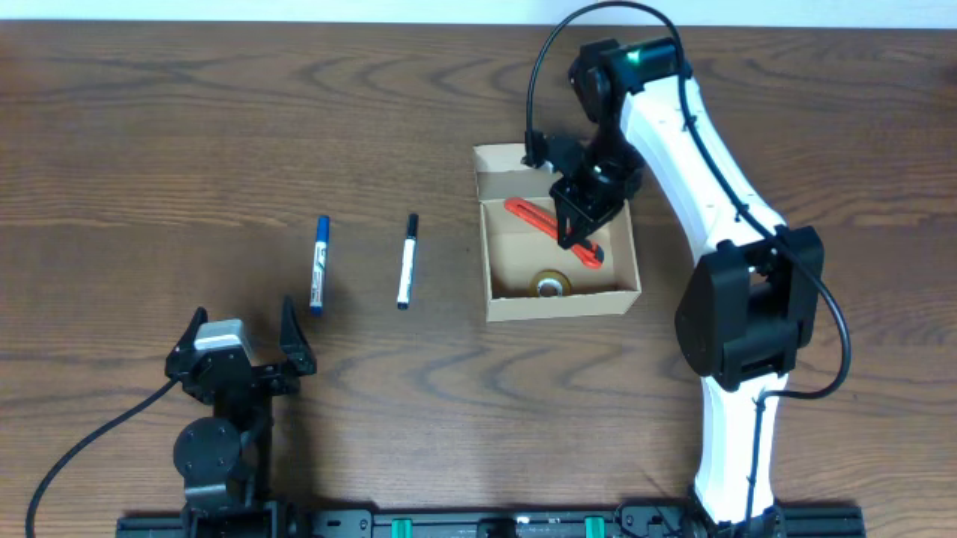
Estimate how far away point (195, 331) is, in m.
0.719
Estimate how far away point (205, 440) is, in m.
0.585
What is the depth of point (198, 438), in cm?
58.5
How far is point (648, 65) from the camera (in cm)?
61.8
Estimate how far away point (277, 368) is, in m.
0.689
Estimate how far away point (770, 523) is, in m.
0.683
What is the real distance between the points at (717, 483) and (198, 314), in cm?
56.0
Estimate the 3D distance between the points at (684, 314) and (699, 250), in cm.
5.8
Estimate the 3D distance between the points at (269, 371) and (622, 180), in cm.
41.5
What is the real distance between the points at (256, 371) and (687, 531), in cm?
48.0
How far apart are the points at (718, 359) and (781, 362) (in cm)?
6.5
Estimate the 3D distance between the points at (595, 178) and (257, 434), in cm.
43.3
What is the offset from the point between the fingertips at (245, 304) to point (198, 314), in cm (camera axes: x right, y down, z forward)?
-4.6, 1.0, -1.7
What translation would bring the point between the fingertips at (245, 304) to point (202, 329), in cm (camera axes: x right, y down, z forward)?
-4.5, 2.7, -0.7
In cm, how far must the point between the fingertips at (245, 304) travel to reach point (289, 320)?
6.8
